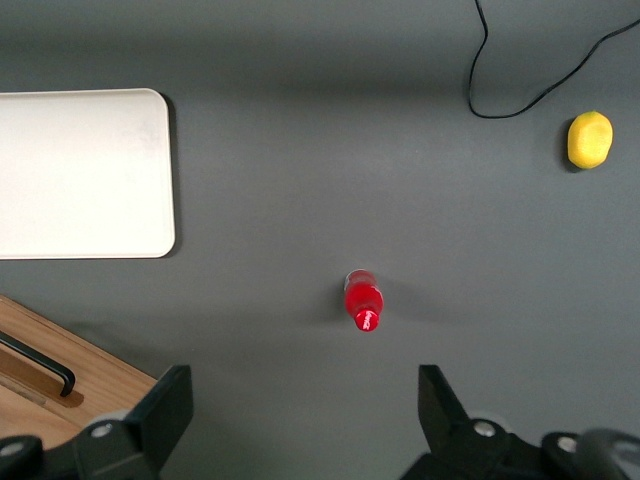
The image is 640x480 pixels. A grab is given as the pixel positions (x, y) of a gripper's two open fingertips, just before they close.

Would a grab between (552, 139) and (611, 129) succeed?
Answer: Yes

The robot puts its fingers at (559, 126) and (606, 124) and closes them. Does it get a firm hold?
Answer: Yes

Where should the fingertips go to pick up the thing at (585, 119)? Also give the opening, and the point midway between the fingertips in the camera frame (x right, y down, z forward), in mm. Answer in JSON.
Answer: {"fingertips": [[576, 171], [583, 110]], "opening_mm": 90, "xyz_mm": [383, -148, 575]}

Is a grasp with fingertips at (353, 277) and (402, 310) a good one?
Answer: No

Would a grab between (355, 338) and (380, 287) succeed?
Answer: Yes

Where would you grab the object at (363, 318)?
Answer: [[341, 313], [387, 304]]

